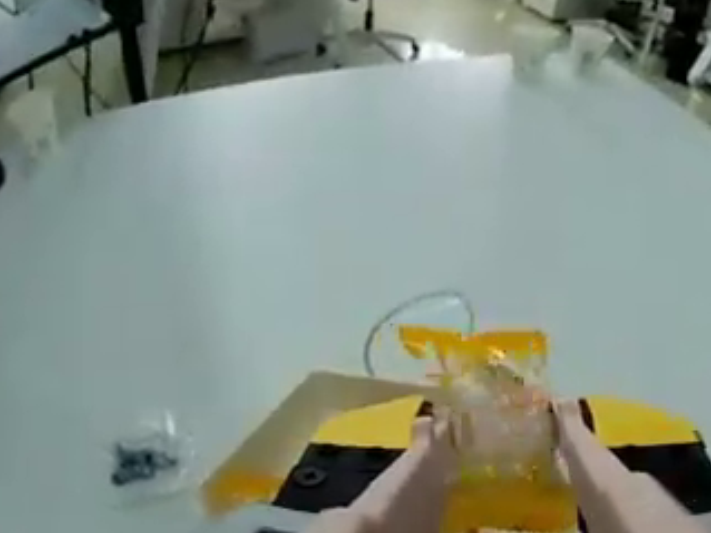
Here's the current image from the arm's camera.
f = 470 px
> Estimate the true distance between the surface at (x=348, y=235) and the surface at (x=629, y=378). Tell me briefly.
Straight line: 0.274 m.
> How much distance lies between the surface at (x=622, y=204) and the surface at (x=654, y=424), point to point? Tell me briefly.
Approximately 0.461 m.
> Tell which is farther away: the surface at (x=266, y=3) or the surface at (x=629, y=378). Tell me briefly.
That's the surface at (x=266, y=3).
